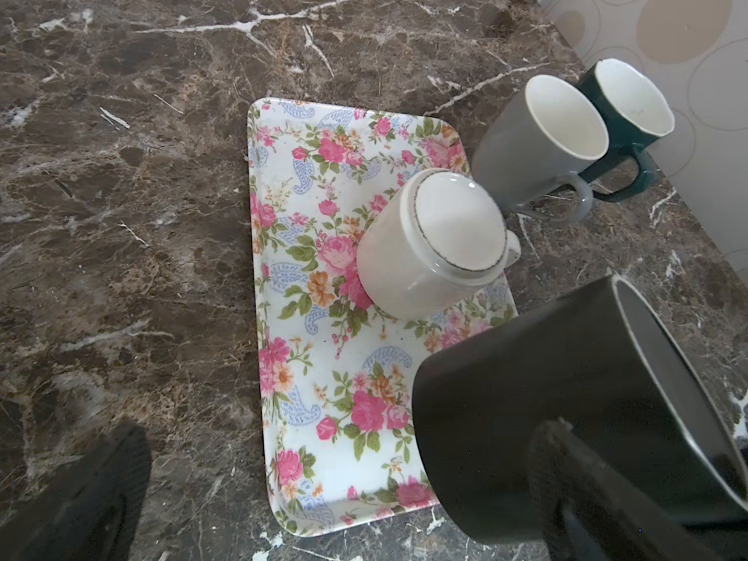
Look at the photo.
**Question:** Going by the image alone, is the black mug seen at column 584, row 362 on the right or the left of the white mug seen at column 437, row 246?
**Answer:** right

**Question:** If a person carried the black mug seen at column 584, row 362 to the flowered tray seen at column 333, row 159, would they be moving it farther from the camera or closer to the camera?
**Answer:** farther

**Question:** Imagine the robot picked up the black mug seen at column 584, row 362 and placed it at the white mug seen at column 437, row 246. Would it have moved the object closer to the camera or farther from the camera?
**Answer:** farther

**Question:** Does forward motion of 4.4 inches put the gripper's fingertips on the near side of the point level with the cup seen at column 546, row 137?
**Answer:** yep

**Question:** Which lateral direction decreases the gripper's distance from the cup seen at column 546, row 137?
**Answer:** right

